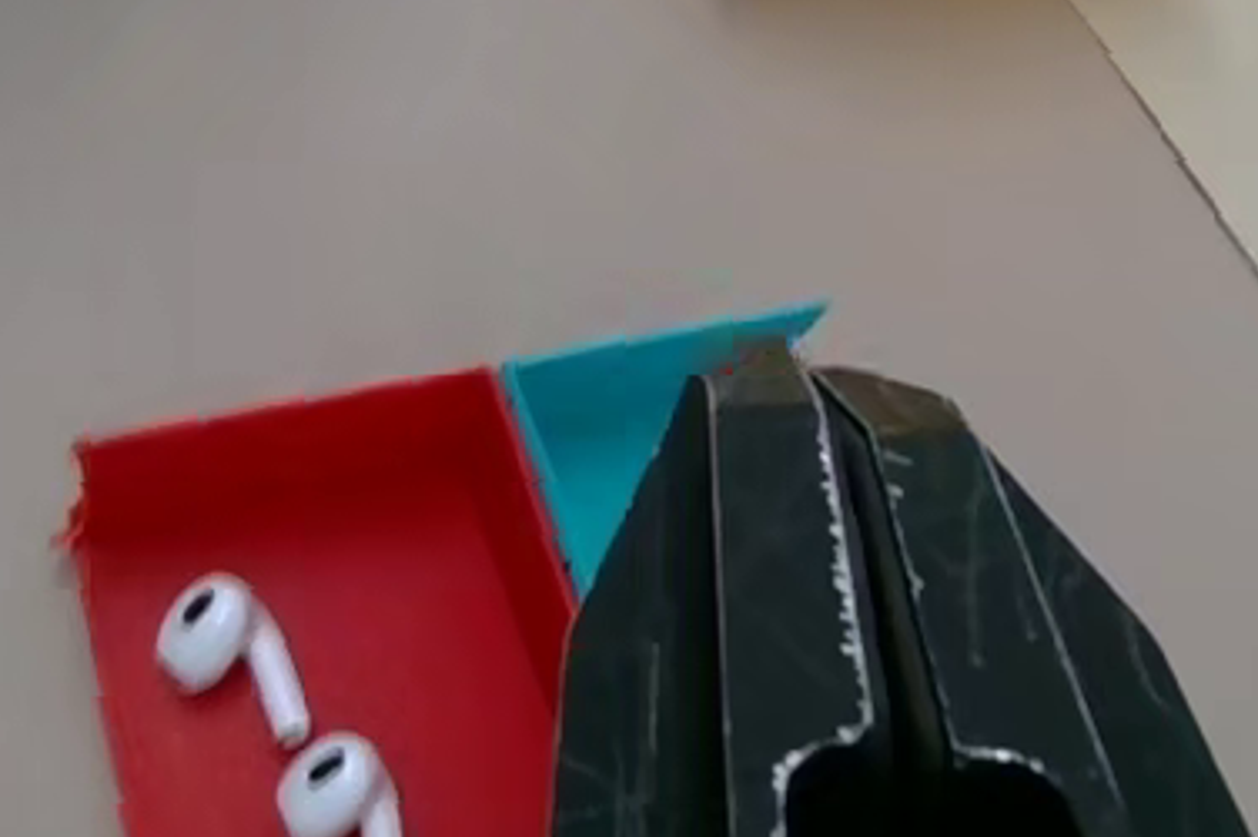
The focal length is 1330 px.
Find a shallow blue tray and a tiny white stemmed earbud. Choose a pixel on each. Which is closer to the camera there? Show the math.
Shallow blue tray: pixel (593, 406), depth: about 26.8 cm
Tiny white stemmed earbud: pixel (336, 788), depth: about 21.0 cm
Depths: 21.0 < 26.8
Closer: tiny white stemmed earbud
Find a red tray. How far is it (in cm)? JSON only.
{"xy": [379, 520], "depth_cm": 24.5}
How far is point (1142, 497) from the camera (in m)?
0.301
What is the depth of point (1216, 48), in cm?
40.2
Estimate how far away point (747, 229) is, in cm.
30.9
